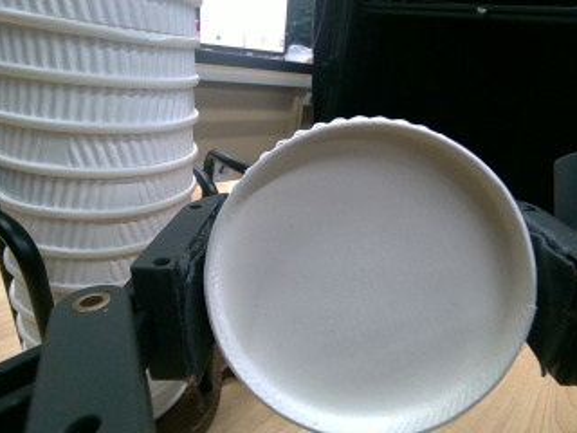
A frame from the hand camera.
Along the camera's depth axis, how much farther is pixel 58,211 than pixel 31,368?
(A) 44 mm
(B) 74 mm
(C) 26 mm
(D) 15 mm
B
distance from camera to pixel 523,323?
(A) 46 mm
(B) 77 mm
B
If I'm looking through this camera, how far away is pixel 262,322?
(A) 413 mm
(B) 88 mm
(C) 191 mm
B
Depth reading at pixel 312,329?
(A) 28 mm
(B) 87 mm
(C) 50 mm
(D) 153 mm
B
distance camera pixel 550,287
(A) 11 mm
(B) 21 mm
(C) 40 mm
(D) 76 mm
D
